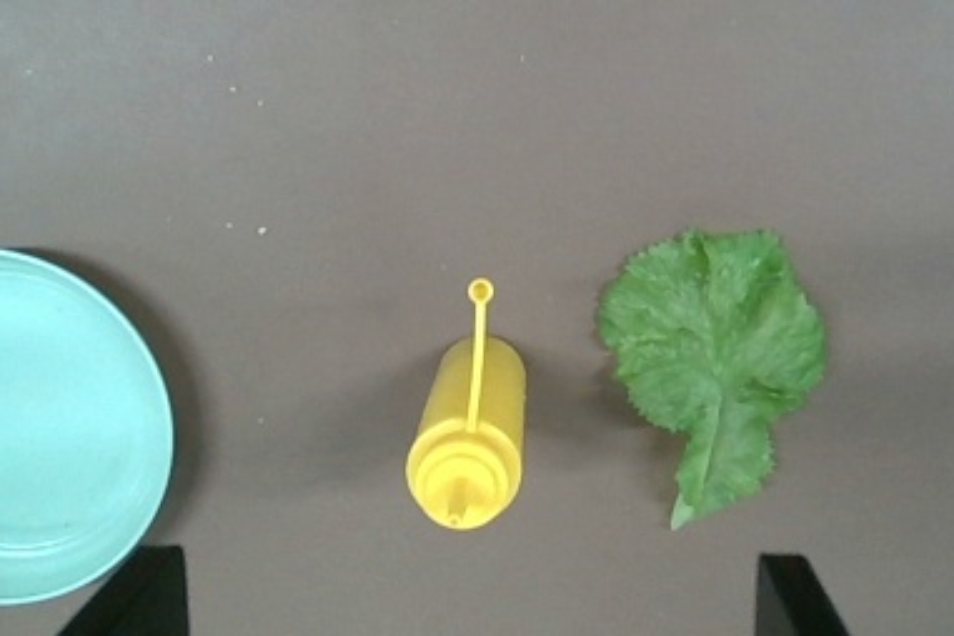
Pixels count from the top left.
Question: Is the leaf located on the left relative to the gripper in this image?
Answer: No

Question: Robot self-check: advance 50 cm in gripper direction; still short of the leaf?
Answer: No

